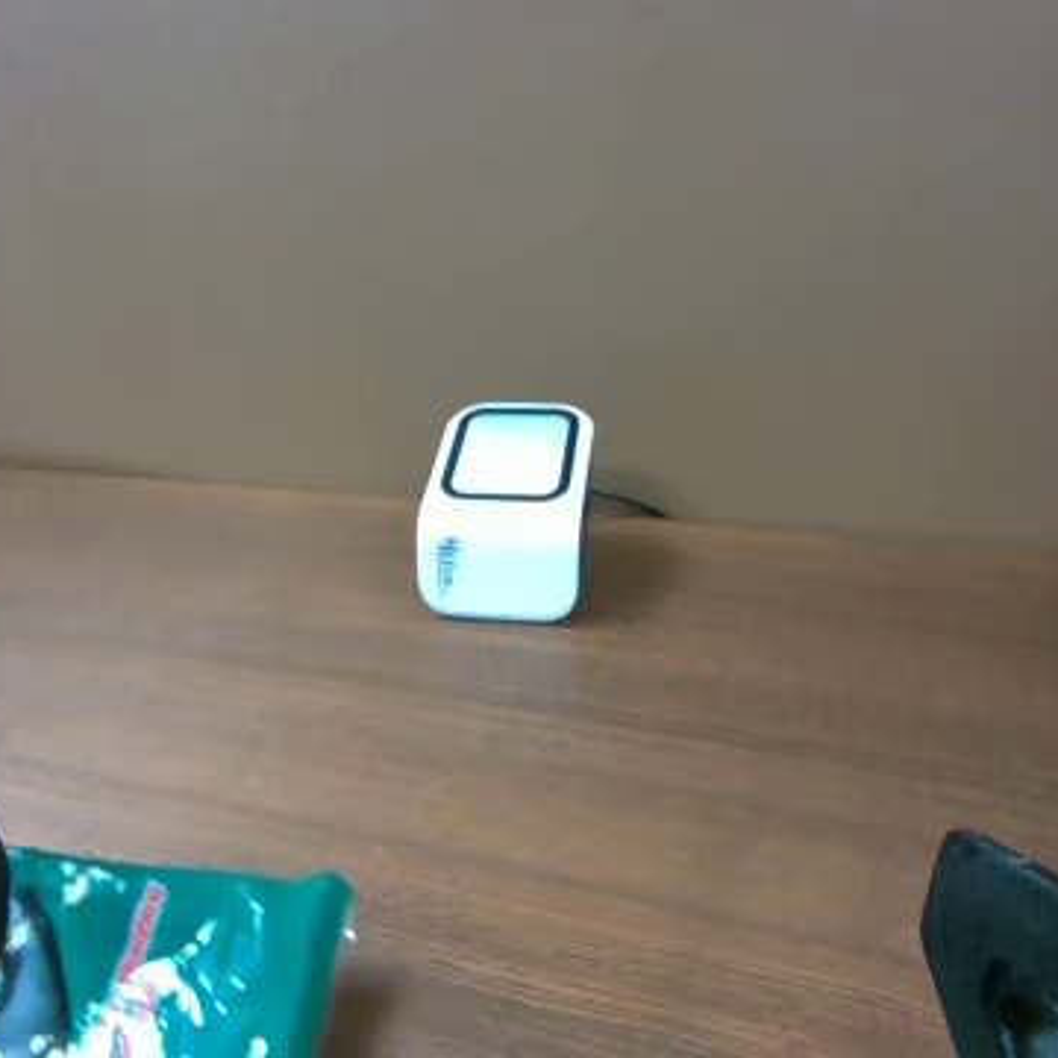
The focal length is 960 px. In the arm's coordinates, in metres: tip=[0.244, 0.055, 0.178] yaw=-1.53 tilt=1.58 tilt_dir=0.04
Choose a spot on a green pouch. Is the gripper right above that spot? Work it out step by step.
Green pouch: at (166, 959)
Spot straight below the gripper: below the picture
Gap right in the picture ≈ -0.100 m
Gap up in the picture ≈ 0.137 m
Picture right, in the arm's axes = (cos(yaw), sin(yaw)) = (cos(-1.53), sin(-1.53)) = (0.041, -0.999)
Picture up, in the arm's axes = (-sin(yaw), cos(yaw)) = (0.999, 0.041)
Move = gap right · picture right + gap up · picture up = -0.100 · (0.041, -0.999) + 0.137 · (0.999, 0.041) = (0.133, 0.106) m
Target = tip + move = (0.244, 0.055) + (0.133, 0.106) = (0.377, 0.161) m
Distance to move = √(0.133² + 0.106²) = 0.170 m
Lined up (within 0.02 m)? 0.170 ≥ 0.02, so no
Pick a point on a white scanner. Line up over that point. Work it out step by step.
White scanner: at (506, 489)
Spot straight below the gripper: below the picture
Gap right in the picture ≈ 0.014 m
Gap up in the picture ≈ 0.418 m
Picture right, in the arm's axes = (cos(yaw), sin(yaw)) = (cos(-1.53), sin(-1.53)) = (0.041, -0.999)
Picture up, in the arm's axes = (-sin(yaw), cos(yaw)) = (0.999, 0.041)
Move = gap right · picture right + gap up · picture up = 0.014 · (0.041, -0.999) + 0.418 · (0.999, 0.041) = (0.418, 0.003) m
Target = tip + move = (0.244, 0.055) + (0.418, 0.003) = (0.662, 0.058) m
Distance to move = √(0.418² + 0.003²) = 0.418 m
Already lined up (within 0.02 m)? 0.418 ≥ 0.02, so no
